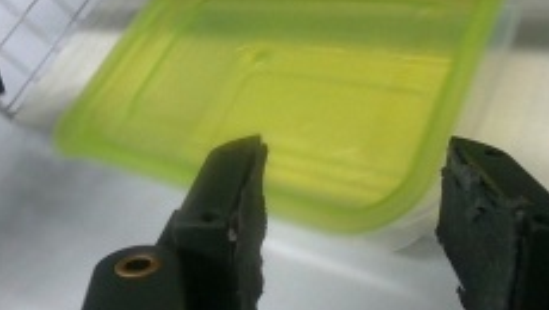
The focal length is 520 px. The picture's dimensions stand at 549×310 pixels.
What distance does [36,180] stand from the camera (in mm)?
307

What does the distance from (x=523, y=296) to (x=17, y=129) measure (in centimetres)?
34.0

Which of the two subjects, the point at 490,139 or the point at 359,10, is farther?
the point at 359,10

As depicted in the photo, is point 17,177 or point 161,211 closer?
point 161,211

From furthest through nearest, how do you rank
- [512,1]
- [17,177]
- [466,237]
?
[17,177], [512,1], [466,237]

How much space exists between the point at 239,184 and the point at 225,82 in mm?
175

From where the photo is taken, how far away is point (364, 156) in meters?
0.203

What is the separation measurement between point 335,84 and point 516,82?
7.4cm

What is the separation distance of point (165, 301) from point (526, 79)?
6.76 inches

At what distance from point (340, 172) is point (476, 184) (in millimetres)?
118

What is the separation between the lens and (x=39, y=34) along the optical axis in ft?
1.309

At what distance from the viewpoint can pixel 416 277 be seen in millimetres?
183

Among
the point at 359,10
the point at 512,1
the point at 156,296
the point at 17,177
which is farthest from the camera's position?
the point at 17,177

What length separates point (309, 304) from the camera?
19.5 centimetres

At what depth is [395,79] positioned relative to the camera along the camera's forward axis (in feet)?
0.702

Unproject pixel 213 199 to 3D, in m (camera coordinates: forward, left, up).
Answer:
(0.081, 0.009, -0.007)

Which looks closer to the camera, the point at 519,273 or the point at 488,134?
the point at 519,273

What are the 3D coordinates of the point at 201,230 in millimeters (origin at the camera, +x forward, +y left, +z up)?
(74, 10, -11)

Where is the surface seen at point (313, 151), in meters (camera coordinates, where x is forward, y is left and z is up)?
(0.214, -0.017, 0.001)

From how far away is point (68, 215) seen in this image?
0.916 ft

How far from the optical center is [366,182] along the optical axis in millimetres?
197

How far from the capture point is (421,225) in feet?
0.626
